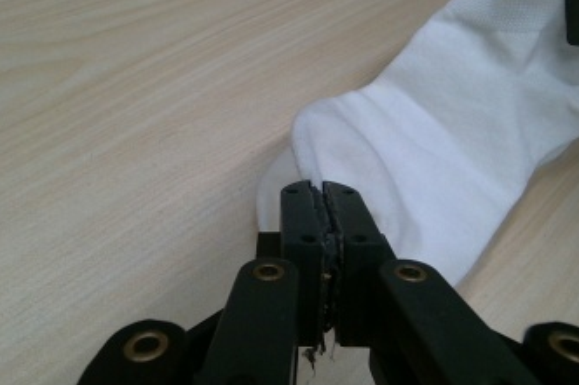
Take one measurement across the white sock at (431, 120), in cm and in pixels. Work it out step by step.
Real size: about 8.2 cm
Edge pixels: (378, 75), (520, 194)
Size in pixels = sqrt((520 - 378)^2 + (194 - 75)^2) = 185 px
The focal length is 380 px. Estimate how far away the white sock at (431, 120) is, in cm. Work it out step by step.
Depth = focal length * real size / size in pixels = 380 * 8.2 / 185 = 16.8 cm
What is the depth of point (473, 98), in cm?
16.6
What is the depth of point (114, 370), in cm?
5.4
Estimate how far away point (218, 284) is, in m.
0.137
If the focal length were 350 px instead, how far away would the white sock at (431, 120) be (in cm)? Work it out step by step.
Depth = focal length * real size / size in pixels = 350 * 8.2 / 185 = 15.5 cm
